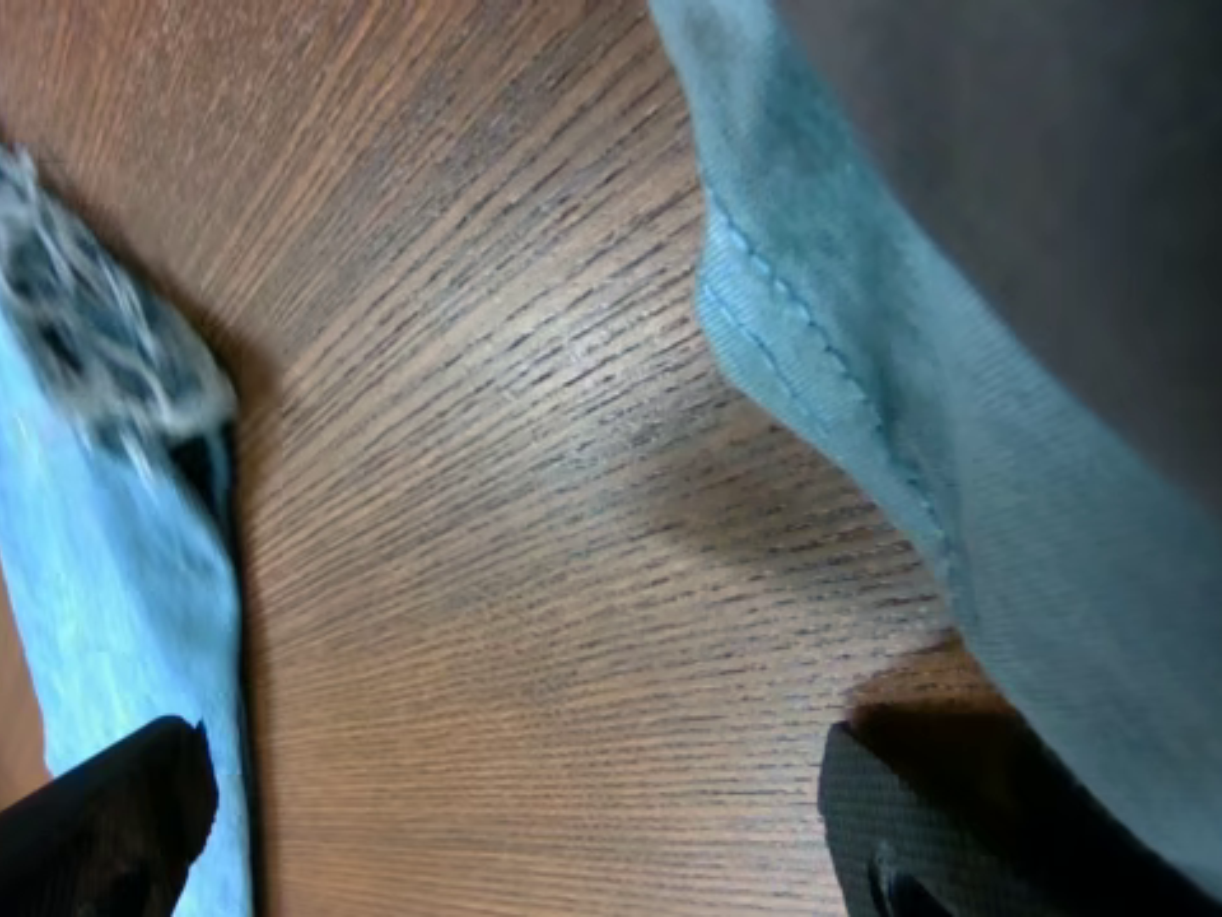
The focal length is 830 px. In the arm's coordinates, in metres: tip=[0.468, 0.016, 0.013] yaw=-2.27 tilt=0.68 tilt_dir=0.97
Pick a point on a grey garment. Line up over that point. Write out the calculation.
Grey garment: pixel (1141, 638)
Spot straight below the gripper: (639, 641)
Error right in the image ≈ 0.049 m
Error up in the image ≈ 0.032 m
Image right, in the arm's axes = (cos(yaw), sin(yaw)) = (cos(-2.27), sin(-2.27)) = (-0.644, -0.765)
Image up, in the arm's axes = (-sin(yaw), cos(yaw)) = (0.765, -0.644)
Move = error right · image right + error up · image up = 0.049 · (-0.644, -0.765) + 0.032 · (0.765, -0.644) = (-0.007, -0.058) m
Goal = tip + move = (0.468, 0.016) + (-0.007, -0.058) = (0.461, -0.042) m
Distance to move = √((-0.007)² + (-0.058)²) = 0.058 m
Lined up to begin with (within 0.02 m)? 0.058 ≥ 0.02, so no
